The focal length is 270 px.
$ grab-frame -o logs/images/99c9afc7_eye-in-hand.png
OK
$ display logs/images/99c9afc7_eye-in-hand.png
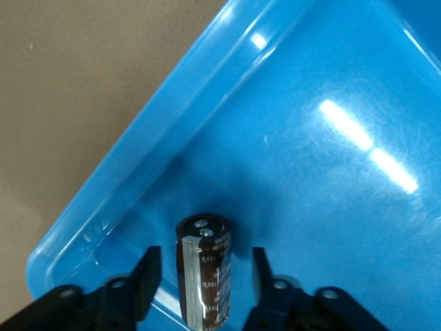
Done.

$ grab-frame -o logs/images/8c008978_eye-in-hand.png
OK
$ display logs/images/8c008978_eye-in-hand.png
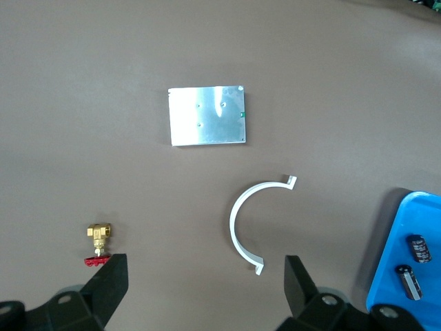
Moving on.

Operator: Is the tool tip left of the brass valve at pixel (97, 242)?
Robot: Nope
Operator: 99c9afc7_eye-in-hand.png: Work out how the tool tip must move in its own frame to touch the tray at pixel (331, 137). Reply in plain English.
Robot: 0.066 m right, 0.080 m up and 0.021 m back in the hand's frame.
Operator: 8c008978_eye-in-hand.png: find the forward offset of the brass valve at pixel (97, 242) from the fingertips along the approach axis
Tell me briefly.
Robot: 0.318 m from the fingertips.
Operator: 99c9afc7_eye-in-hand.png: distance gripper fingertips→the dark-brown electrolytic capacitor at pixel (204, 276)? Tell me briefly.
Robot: 0.031 m.
